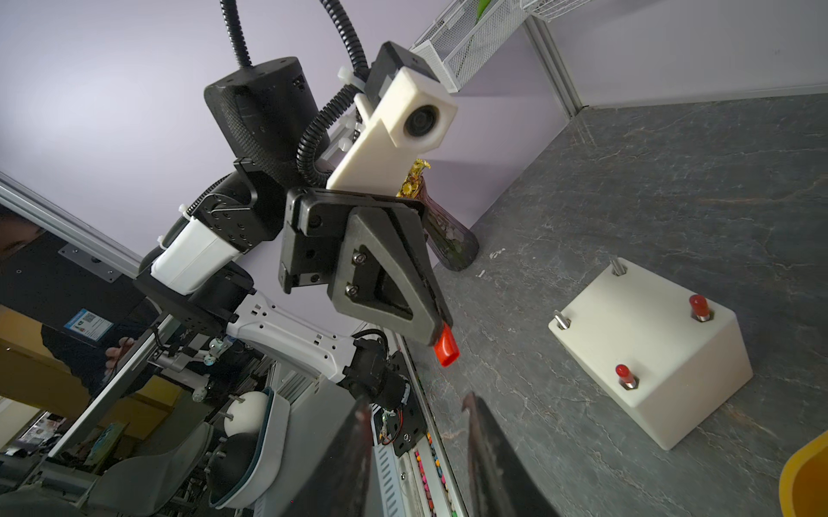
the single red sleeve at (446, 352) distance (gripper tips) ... 4.4 cm
